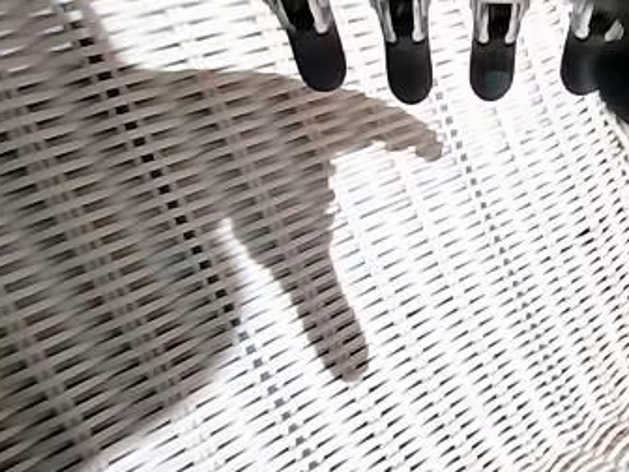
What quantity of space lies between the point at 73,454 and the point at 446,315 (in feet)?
0.46

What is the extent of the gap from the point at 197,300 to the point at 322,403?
0.196 ft

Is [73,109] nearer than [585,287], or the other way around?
[73,109]

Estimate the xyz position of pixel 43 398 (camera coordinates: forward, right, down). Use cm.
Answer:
(19.9, -8.2, 5.1)

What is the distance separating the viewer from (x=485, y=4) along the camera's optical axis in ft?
0.42

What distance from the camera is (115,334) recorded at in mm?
205

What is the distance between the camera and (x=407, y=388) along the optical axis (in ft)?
0.76

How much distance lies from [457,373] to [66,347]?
142 millimetres

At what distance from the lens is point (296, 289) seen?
22.1 cm

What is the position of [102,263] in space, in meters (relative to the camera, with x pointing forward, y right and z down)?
(0.205, -0.067, 0.009)

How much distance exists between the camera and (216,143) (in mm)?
216

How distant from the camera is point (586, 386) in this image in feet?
0.83

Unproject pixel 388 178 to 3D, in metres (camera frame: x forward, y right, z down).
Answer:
(0.233, 0.030, -0.023)

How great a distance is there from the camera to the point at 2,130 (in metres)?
0.20

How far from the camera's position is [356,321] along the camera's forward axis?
0.743ft

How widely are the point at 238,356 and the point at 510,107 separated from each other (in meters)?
0.15

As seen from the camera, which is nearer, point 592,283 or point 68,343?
point 68,343

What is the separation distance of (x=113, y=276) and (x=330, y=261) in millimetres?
73

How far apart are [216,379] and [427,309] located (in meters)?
0.09

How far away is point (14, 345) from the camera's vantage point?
19.8 cm
